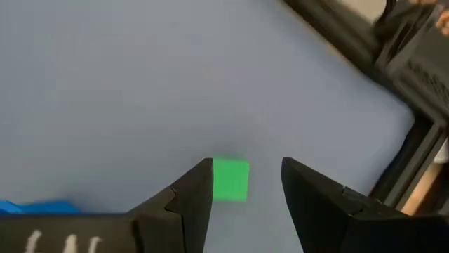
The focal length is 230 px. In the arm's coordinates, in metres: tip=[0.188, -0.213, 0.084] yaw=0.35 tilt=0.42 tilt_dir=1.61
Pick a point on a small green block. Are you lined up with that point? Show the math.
Small green block: at (230, 178)
Spot straight below the gripper: (225, 154)
Gap right in the picture ≈ -0.001 m
Gap up in the picture ≈ -0.015 m
Picture right, in the arm's axes = (cos(yaw), sin(yaw)) = (cos(0.35), sin(0.35)) = (0.939, 0.343)
Picture up, in the arm's axes = (-sin(yaw), cos(yaw)) = (-0.343, 0.939)
Move = gap right * picture right + gap up * picture up = -0.001 * (0.939, 0.343) + (-0.015) * (-0.343, 0.939) = (0.004, -0.014) m
Target = tip + move = (0.188, -0.213) + (0.004, -0.014) = (0.192, -0.227) m
Distance to move = sqrt(0.004^2 + (-0.014)^2) = 0.015 m
Lined up (within 0.02 m)? 0.015 < 0.02, so yes
